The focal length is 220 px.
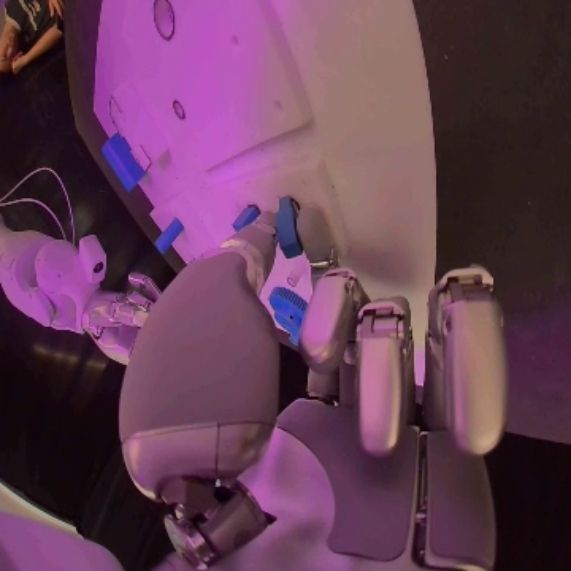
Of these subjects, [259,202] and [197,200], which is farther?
[197,200]

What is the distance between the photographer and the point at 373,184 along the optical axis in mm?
92

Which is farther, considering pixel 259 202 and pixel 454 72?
pixel 259 202

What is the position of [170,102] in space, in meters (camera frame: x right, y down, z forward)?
(-0.084, -0.103, 0.119)

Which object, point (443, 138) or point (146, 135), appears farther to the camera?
point (146, 135)

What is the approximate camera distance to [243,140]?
4.26 inches

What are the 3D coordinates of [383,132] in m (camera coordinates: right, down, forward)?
(0.040, -0.051, 0.073)

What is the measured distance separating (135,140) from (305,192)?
17.3 centimetres

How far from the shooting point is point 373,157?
0.274 feet

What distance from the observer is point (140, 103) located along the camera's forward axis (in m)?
0.141

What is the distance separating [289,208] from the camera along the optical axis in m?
0.115

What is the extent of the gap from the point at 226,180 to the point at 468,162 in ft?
0.498

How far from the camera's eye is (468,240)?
0.260 ft

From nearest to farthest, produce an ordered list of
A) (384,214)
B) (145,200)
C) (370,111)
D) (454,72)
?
1. (454,72)
2. (370,111)
3. (384,214)
4. (145,200)

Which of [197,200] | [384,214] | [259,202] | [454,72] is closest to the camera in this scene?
[454,72]

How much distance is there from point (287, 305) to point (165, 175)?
0.598 ft

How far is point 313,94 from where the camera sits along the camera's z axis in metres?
0.078

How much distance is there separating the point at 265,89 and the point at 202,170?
0.301ft

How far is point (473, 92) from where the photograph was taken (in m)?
0.044

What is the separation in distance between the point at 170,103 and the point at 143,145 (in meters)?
0.059

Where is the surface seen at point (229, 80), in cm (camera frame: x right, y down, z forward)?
(-3.0, -8.1, 8.6)

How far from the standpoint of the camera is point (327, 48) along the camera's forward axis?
6.2 centimetres

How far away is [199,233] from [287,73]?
213 millimetres
